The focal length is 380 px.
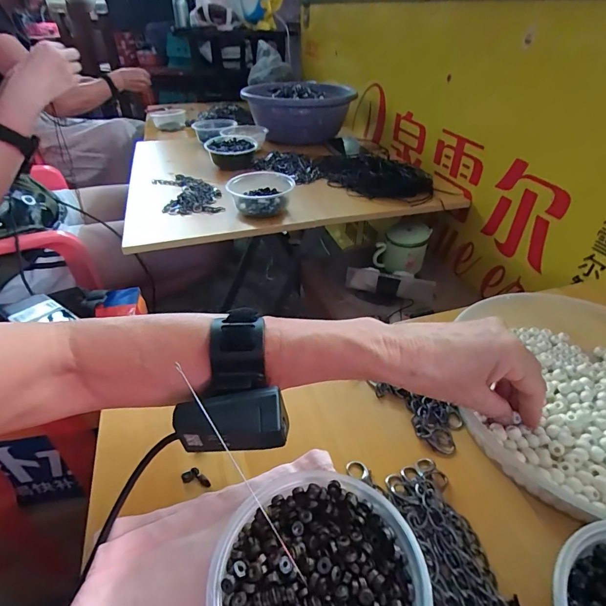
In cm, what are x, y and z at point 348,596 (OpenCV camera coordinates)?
(2.4, 15.6, 20.2)

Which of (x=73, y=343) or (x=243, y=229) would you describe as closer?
(x=73, y=343)

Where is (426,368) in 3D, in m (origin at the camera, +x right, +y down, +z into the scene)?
(0.081, 0.043, 0.252)

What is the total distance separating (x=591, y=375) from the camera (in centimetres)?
34.8

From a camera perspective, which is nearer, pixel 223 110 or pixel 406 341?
pixel 406 341

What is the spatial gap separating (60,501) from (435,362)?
21.27 inches

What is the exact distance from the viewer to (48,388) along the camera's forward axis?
232mm

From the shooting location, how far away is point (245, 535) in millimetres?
218

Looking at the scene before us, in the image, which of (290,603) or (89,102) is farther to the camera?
(89,102)

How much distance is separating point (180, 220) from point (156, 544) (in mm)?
500

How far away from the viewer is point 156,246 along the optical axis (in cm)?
57.7

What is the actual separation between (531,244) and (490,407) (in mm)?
400

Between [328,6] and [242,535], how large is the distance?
1.29 metres

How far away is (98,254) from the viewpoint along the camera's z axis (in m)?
0.82

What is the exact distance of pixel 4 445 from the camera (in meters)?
0.43

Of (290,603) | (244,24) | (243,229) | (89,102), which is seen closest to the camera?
(290,603)

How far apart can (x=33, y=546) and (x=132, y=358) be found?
1.602 feet

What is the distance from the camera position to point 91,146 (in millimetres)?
1273

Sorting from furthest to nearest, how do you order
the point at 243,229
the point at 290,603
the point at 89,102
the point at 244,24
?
the point at 244,24, the point at 89,102, the point at 243,229, the point at 290,603

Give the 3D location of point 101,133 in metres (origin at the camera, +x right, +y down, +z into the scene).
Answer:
(-0.662, -0.559, 1.257)

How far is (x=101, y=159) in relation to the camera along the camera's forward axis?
1.31 metres

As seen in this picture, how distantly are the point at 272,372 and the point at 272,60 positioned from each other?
51.68 inches

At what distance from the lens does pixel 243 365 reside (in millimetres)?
259
